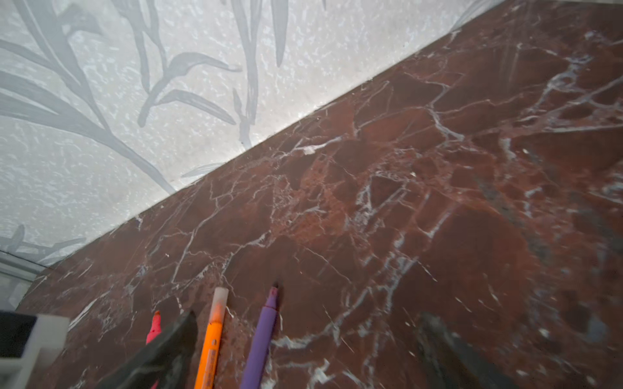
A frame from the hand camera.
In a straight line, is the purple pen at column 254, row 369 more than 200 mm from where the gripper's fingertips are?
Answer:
No
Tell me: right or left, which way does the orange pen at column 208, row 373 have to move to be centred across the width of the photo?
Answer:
Right
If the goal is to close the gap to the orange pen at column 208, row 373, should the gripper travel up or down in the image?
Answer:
Down
